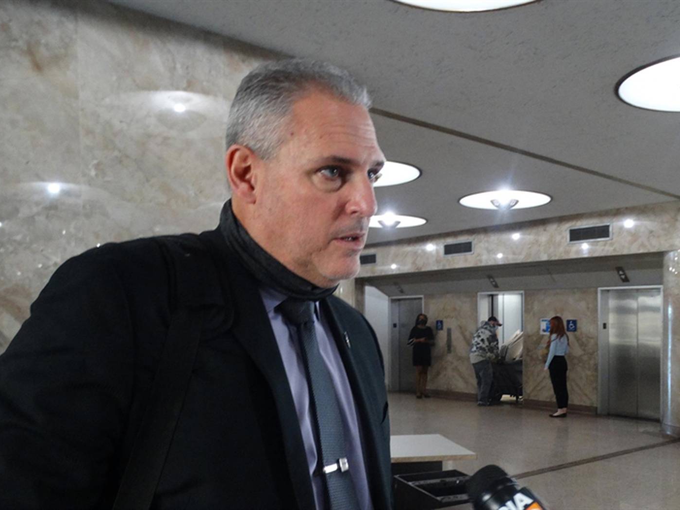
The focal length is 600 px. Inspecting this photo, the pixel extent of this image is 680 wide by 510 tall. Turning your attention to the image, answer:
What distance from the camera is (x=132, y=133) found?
117 inches

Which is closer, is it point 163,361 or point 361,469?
point 163,361

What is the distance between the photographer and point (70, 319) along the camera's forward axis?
961 millimetres

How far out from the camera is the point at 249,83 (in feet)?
4.20

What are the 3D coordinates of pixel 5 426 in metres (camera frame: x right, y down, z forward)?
(-0.51, 0.26, 0.91)

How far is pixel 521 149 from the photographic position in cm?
621

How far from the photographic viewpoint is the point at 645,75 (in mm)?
4350

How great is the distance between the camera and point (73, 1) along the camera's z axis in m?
2.84

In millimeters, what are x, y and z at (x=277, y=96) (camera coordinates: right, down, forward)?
(-127, -323, 1219)

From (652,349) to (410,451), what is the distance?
830 centimetres

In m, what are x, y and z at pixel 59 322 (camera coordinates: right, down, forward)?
(-0.45, 0.11, 0.96)

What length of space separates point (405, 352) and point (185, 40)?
43.3 feet

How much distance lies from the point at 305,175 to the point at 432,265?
12.5m

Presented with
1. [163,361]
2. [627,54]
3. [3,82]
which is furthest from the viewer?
[627,54]

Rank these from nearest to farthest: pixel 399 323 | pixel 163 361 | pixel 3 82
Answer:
pixel 163 361 → pixel 3 82 → pixel 399 323

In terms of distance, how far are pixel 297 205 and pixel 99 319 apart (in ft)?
1.38

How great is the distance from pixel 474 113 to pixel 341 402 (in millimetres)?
4142

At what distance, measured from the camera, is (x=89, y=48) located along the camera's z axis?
113 inches

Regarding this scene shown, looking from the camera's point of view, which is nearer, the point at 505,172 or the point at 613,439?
the point at 505,172

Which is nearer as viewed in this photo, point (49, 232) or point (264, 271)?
point (264, 271)

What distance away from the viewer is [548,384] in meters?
12.2

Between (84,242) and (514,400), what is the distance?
1225 cm

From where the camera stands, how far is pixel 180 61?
3.20 m
